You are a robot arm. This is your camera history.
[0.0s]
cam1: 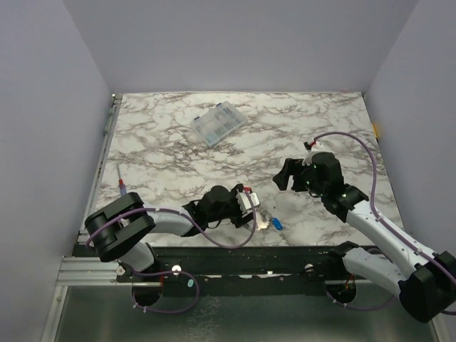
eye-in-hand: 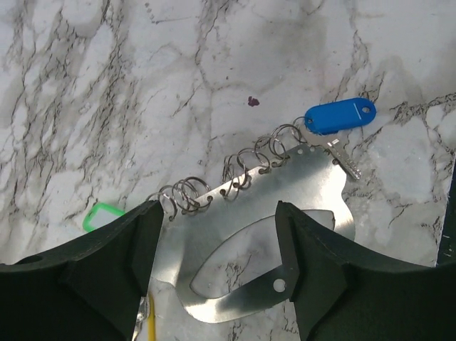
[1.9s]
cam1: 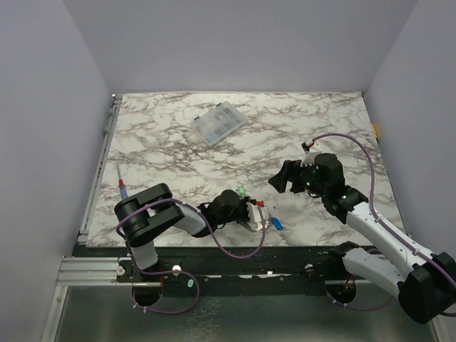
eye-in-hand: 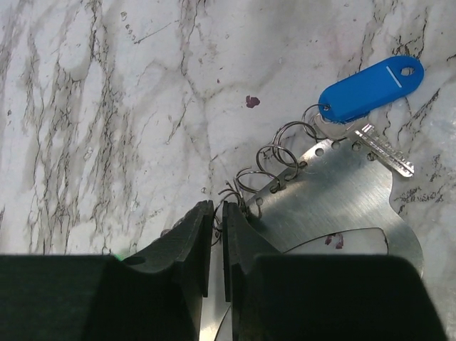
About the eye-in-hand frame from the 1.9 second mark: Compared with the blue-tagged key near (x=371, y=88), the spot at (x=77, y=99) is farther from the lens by 10.8 cm.
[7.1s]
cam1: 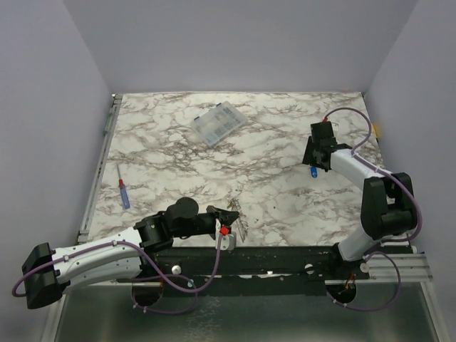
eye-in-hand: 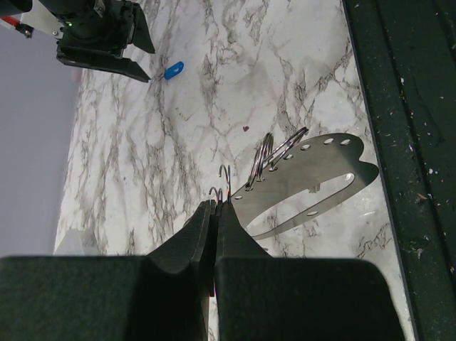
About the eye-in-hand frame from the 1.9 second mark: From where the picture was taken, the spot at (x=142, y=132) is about 20.1 cm away.
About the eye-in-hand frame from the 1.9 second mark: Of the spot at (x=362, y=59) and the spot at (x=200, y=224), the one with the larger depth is the spot at (x=362, y=59).
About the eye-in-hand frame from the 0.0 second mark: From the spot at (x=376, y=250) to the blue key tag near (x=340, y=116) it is 9.1 cm.
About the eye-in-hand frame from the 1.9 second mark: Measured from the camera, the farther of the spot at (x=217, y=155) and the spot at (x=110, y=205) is the spot at (x=110, y=205).
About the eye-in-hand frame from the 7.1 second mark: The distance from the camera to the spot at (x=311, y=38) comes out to 32.3 cm.
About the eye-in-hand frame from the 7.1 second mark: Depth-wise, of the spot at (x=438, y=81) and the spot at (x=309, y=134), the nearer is the spot at (x=438, y=81).
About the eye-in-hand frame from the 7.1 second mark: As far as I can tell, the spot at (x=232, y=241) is 9.4 cm from the camera.
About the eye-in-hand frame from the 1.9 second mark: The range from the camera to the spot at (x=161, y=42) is 21.1 cm.
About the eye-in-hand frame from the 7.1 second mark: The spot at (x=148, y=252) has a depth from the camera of 42.2 cm.
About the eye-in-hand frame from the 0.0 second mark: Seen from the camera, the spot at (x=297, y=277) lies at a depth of 11.8 cm.
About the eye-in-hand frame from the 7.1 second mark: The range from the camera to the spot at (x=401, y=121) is 24.6 cm.
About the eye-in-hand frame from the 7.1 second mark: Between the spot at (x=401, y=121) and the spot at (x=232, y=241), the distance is 22.5 cm.
